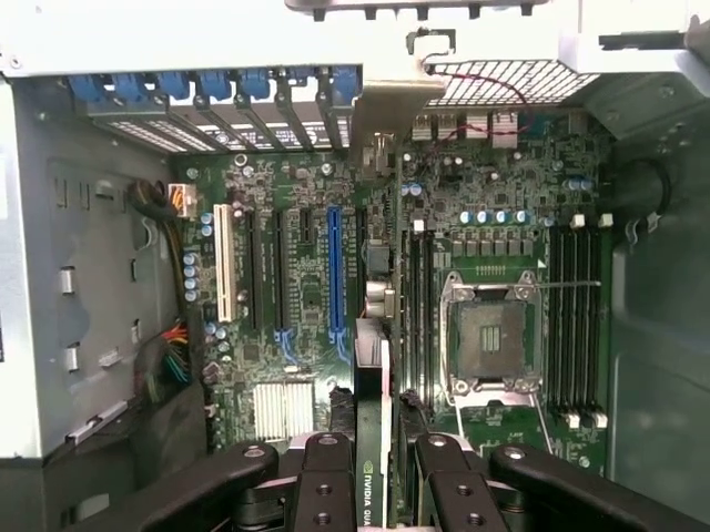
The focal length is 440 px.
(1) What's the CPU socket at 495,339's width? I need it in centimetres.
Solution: 8 cm
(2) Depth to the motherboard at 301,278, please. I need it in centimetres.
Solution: 33 cm
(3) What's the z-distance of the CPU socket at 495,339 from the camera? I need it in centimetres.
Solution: 33 cm
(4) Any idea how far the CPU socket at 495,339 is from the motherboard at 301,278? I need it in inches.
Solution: 6 in
